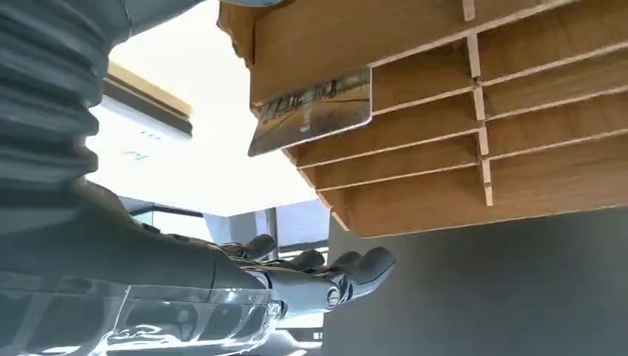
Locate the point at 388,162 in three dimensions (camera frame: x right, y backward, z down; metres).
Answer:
(0.047, -0.204, -0.011)

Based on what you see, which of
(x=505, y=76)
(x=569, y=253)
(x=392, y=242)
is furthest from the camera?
(x=392, y=242)

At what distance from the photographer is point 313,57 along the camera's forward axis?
15.1 centimetres

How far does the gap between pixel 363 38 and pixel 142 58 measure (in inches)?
7.45

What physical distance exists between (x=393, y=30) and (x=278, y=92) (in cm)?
5.8

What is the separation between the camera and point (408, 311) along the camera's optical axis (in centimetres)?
28.1

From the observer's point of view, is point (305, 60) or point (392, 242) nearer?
point (305, 60)

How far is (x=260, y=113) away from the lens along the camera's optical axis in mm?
167

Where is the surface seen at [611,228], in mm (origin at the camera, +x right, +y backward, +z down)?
(224, -239, 36)

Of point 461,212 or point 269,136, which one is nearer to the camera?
point 269,136

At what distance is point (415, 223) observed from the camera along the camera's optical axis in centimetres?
23.5

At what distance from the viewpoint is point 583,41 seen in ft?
0.421

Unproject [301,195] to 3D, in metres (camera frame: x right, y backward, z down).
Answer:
(-0.029, -0.681, 0.032)

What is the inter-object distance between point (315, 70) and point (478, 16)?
6.9cm

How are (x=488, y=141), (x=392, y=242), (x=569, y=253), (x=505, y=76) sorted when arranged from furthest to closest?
(x=392, y=242) > (x=569, y=253) > (x=488, y=141) > (x=505, y=76)

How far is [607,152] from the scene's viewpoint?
0.653ft

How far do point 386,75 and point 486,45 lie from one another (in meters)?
0.046

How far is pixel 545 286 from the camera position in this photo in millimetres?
245

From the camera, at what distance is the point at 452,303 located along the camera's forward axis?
0.881ft

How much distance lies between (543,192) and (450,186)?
2.23 inches

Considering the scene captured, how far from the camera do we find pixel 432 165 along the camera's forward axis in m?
0.194

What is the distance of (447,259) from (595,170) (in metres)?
0.129

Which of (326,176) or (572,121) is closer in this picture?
(572,121)
